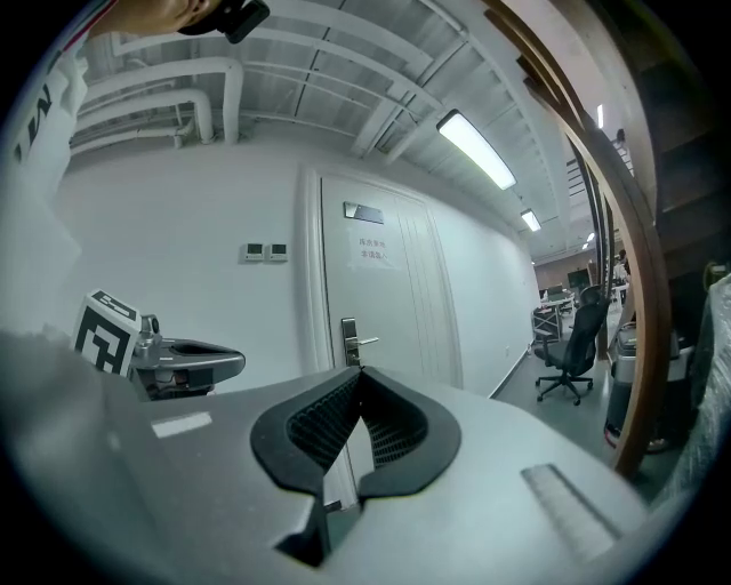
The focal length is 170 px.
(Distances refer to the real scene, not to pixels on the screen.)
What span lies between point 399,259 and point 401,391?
104.0 centimetres

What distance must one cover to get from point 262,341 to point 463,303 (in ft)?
4.692

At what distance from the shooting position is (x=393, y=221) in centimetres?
111.5

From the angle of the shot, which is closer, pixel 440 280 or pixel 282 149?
pixel 282 149

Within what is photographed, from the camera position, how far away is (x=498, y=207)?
2.163 m

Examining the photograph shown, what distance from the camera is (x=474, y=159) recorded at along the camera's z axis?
101.8 cm

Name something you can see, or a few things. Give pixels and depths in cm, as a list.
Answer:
- lock plate (351, 339): 81.0 cm

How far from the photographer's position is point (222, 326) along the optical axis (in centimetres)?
57.0

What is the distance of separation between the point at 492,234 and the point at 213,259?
2905 mm

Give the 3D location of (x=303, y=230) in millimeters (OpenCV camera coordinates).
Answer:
(-306, -288, 801)

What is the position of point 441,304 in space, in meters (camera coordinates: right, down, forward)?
(0.549, 0.115, 1.180)

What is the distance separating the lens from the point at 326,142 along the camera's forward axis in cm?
99.5

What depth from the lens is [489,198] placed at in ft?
6.458

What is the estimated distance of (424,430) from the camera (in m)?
0.050

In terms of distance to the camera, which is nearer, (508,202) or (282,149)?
(282,149)

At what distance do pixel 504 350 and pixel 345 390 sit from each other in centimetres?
235.5

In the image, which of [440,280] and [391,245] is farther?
[440,280]

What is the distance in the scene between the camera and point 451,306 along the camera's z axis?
1.208 metres
